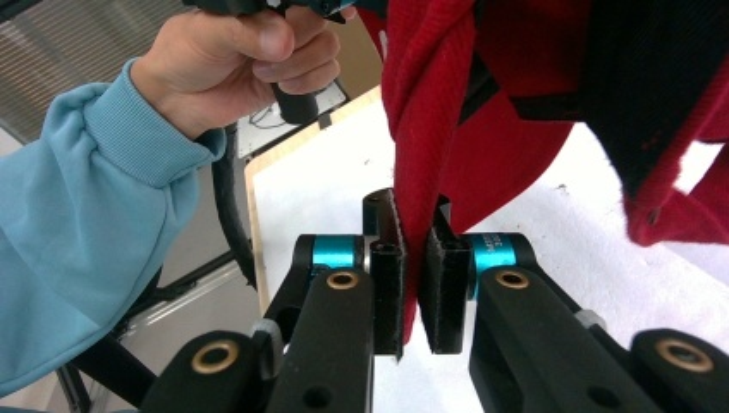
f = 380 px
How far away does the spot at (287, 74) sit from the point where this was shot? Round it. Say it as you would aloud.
Eight inches
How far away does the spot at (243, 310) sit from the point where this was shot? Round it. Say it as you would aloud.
Fifty-two inches
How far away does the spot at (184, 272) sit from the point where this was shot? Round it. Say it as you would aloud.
Sixty-four inches
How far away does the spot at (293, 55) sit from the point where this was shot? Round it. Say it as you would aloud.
Eight inches
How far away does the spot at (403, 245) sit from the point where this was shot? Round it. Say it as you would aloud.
Three inches
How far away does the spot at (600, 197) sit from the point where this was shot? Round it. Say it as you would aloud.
Eleven inches
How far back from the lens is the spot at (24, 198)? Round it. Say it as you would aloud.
Nine inches
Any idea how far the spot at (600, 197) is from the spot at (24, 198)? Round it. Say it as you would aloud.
Fifteen inches
